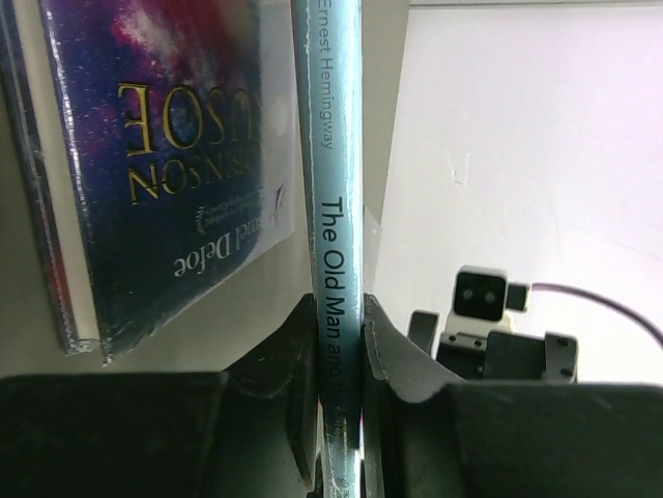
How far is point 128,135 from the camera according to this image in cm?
11.6

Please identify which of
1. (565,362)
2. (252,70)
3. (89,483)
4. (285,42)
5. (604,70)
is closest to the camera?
(89,483)

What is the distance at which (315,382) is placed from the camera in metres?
0.096

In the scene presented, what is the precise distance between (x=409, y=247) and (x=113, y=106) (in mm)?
706

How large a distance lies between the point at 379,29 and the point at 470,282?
13.33 inches

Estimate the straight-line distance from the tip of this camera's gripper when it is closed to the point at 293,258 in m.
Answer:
0.168

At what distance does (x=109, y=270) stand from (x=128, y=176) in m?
0.028

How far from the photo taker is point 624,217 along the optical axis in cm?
68.9

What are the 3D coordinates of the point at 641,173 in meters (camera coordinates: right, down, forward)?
(0.521, -0.130, 0.683)

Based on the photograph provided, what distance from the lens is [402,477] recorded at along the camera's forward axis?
0.180ft

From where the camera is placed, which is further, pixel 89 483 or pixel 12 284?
pixel 12 284

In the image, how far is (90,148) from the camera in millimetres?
105

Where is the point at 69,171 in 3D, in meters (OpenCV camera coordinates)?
(-0.069, -0.020, 0.103)

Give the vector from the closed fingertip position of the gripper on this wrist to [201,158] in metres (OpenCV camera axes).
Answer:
(-0.051, -0.053, 0.001)

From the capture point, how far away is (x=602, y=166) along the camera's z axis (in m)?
0.700

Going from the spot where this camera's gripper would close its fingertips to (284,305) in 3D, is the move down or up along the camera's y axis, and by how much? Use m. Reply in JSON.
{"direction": "down", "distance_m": 0.023}

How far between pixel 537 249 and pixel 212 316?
670 mm

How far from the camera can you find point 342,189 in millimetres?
85

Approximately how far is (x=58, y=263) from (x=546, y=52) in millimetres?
849

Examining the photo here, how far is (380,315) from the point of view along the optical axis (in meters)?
0.116

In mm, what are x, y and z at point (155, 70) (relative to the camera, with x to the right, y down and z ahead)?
(-55, -55, 122)

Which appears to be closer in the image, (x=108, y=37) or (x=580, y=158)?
(x=108, y=37)

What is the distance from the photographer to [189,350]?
7.54 inches

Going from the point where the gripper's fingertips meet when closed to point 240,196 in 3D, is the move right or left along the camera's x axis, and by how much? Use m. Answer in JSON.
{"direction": "left", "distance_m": 0.044}

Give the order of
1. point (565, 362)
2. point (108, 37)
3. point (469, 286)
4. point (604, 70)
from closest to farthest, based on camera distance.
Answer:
point (108, 37) → point (565, 362) → point (469, 286) → point (604, 70)

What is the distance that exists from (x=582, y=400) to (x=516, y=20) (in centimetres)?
89.1
